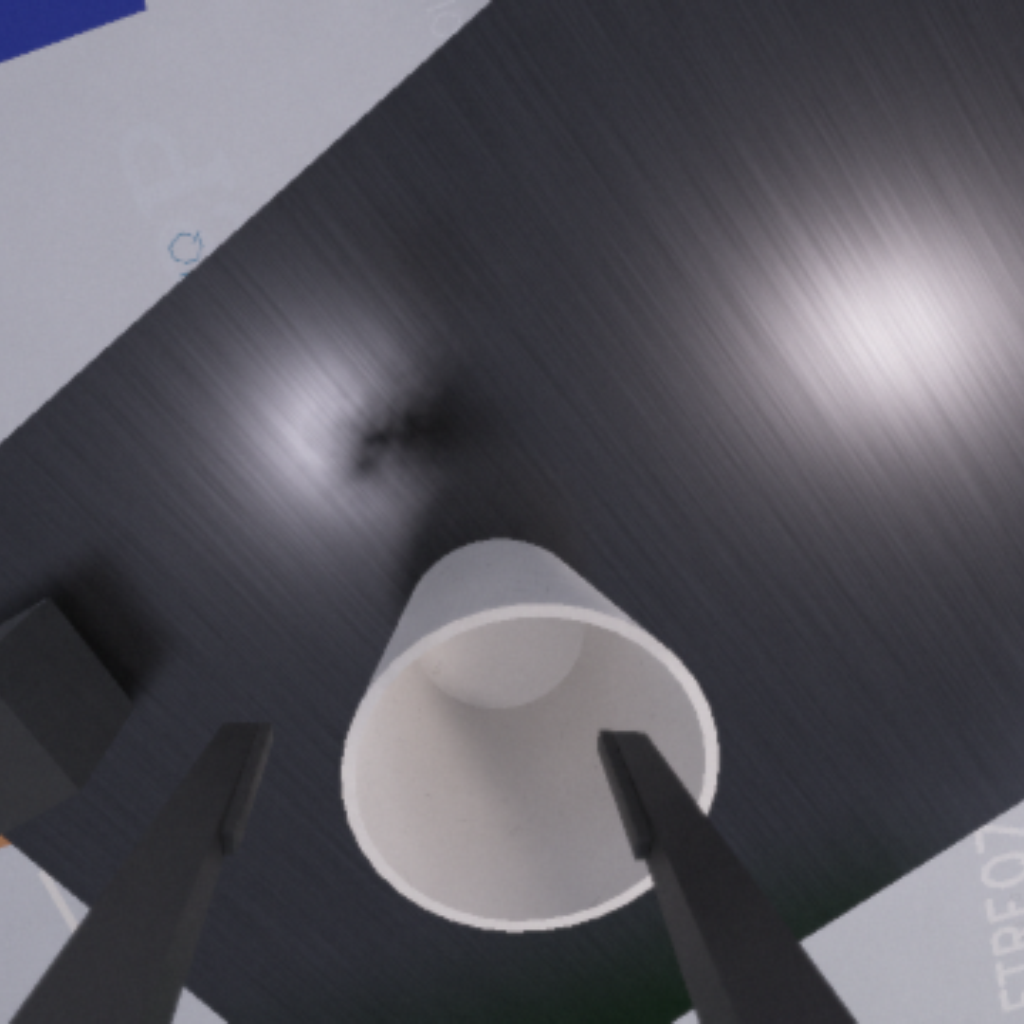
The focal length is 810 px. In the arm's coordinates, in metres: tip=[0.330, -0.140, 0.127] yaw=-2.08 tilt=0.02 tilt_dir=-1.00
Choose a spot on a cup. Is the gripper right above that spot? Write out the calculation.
Cup: at (513, 740)
Spot straight below the gripper: (432, 615)
Offset right in the image ≈ 0.028 m
Offset up in the image ≈ -0.056 m
Image right, in the arm's axes = (cos(yaw), sin(yaw)) = (cos(-2.08), sin(-2.08)) = (-0.487, -0.873)
Image up, in the arm's axes = (-sin(yaw), cos(yaw)) = (0.873, -0.487)
Move = offset right * image right + offset up * image up = 0.028 * (-0.487, -0.873) + (-0.056) * (0.873, -0.487) = (-0.063, 0.003) m
Target = tip + move = (0.330, -0.140) + (-0.063, 0.003) = (0.267, -0.137) m
Length of the move = sqrt((-0.063)^2 + 0.003^2) = 0.063 m
Lined up (within 0.02 m)? 0.063 >= 0.02, so no
